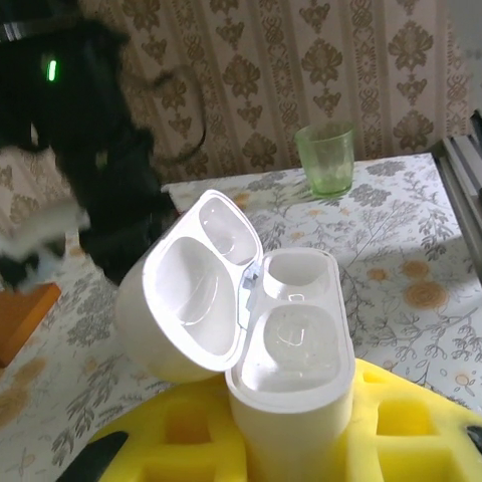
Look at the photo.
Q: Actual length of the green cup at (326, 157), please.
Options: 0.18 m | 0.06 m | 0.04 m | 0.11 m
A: 0.11 m
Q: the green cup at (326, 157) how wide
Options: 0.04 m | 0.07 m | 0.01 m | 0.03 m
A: 0.07 m
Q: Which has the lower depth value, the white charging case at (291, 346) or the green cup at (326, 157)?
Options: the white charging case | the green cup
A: the white charging case
